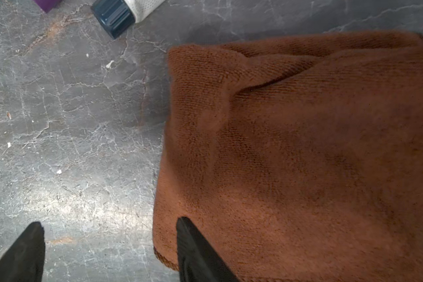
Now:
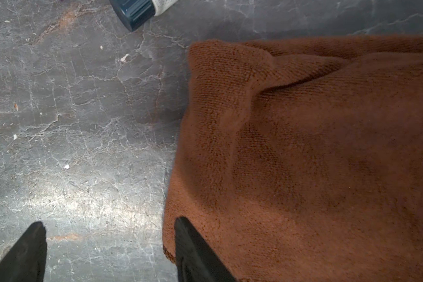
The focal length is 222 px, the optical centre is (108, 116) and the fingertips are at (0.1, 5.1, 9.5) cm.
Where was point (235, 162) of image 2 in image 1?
[216, 162]
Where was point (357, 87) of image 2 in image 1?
[325, 84]
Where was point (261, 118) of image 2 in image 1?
[239, 117]
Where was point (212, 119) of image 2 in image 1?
[190, 121]
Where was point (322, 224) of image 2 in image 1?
[303, 219]
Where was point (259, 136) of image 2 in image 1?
[238, 135]
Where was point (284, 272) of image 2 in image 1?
[269, 268]
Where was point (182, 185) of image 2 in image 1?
[167, 186]
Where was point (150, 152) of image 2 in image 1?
[138, 154]
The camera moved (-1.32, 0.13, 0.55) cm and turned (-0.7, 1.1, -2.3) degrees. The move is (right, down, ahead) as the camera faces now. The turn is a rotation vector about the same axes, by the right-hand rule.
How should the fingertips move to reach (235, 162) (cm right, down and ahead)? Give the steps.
Match in image 1: (216, 162)
Lens distortion: small
With the camera's turn undone = (216, 162) rotated by (0.7, -1.1, 2.3) degrees = (209, 163)
Disparity in x = 209 - 235 = -26 px
Pixels from centre = 209 - 108 = 101 px
Depth = (focal length * move right - pixels from centre * move ahead) / disparity = (222 * (-1.32) - 101 * 0.55) / (-26) = (-293.04 - 55.55) / (-26) = -348.59 / (-26) = 13.4 cm
Right of the camera: about 7.7 cm
Down from the camera: about 2.6 cm
From the fingertips = (right, down, depth) - fingertips = (7.7, 2.6, 13.4) - (0.1, 5.1, 9.5) = (7.6, -2.5, 3.9) cm
Is that point where the fingertips would close? no
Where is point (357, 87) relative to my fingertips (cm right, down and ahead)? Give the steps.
Match in image 1: (325, 84)
Lens distortion: small
With the camera's turn undone = (325, 84) rotated by (0.7, -1.1, 2.3) degrees = (318, 90)
Disparity in x = 318 - 357 = -39 px
Pixels from centre = 318 - 108 = 210 px
Depth = (focal length * move right - pixels from centre * move ahead) / disparity = (222 * (-1.32) - 210 * 0.55) / (-39) = (-293.04 - 115.5) / (-39) = -408.54 / (-39) = 10.5 cm
Right of the camera = (x - centre x) * depth / focal length = (357 - 108) * 10.5 / 222 = 11.8 cm
Down from the camera = (y - centre y) * depth / focal length = (87 - 116) * 10.5 / 222 = -1.4 cm
From the fingertips = (right, down, depth) - fingertips = (11.8, -1.4, 10.5) - (0.1, 5.1, 9.5) = (11.7, -6.5, 1.0) cm
Is that point where the fingertips would close? no
